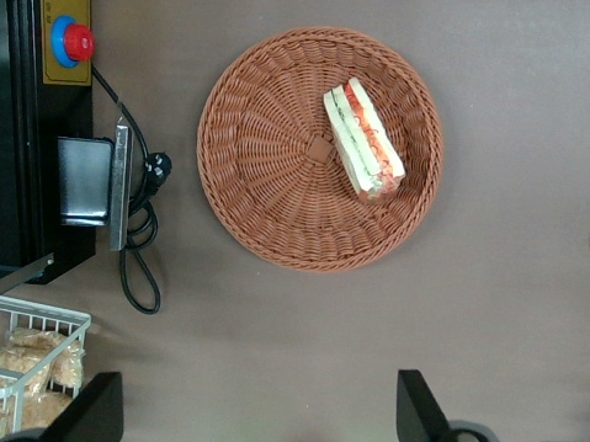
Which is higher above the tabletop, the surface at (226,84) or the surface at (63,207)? the surface at (63,207)
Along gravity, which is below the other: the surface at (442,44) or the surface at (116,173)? the surface at (442,44)
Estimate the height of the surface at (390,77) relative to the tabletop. 1.4 in
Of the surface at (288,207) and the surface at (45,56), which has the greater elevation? the surface at (45,56)
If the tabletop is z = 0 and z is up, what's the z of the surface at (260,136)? 0.6 in
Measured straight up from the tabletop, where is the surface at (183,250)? 0.0 in
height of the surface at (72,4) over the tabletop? 2.1 in
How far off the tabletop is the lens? 24.1 in
